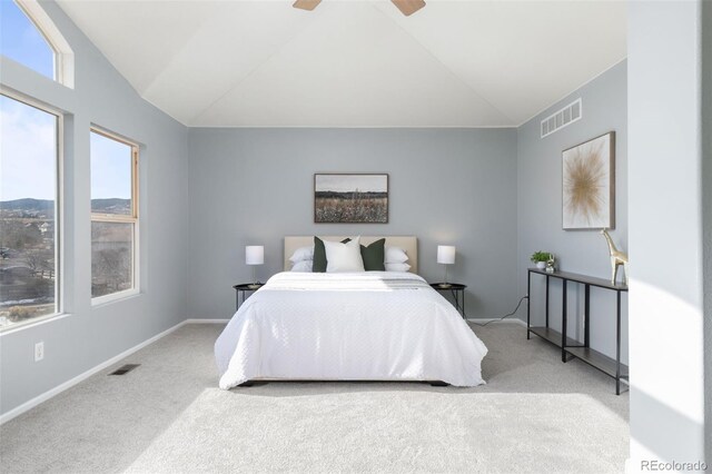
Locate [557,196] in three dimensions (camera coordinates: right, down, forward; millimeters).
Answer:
(2076, -417, 4273)

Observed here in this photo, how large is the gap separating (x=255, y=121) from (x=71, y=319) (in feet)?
10.0

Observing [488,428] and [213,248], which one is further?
[213,248]

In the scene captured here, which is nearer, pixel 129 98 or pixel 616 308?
pixel 616 308

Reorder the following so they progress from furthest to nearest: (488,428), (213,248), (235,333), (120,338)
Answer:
(213,248)
(120,338)
(235,333)
(488,428)

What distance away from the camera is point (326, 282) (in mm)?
3635

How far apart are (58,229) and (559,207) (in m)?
4.43

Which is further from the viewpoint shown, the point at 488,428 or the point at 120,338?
the point at 120,338

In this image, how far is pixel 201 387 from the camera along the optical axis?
118 inches

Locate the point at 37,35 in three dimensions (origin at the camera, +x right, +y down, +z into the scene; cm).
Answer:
(-217, -137, 283)

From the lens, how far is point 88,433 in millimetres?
2283

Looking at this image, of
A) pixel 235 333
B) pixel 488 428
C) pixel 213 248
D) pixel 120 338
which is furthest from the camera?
pixel 213 248

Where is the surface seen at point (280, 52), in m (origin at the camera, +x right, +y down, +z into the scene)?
(-0.78, -1.92, 4.34)

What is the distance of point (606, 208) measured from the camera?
3396 mm

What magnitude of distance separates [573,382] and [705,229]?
219cm

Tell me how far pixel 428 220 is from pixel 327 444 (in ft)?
11.5

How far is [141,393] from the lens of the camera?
288 cm

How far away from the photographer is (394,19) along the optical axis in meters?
3.95

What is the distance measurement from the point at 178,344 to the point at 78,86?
249cm

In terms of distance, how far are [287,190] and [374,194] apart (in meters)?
1.10

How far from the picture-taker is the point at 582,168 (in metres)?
3.75

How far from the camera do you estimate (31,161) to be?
9.27 feet

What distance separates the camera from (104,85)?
346cm
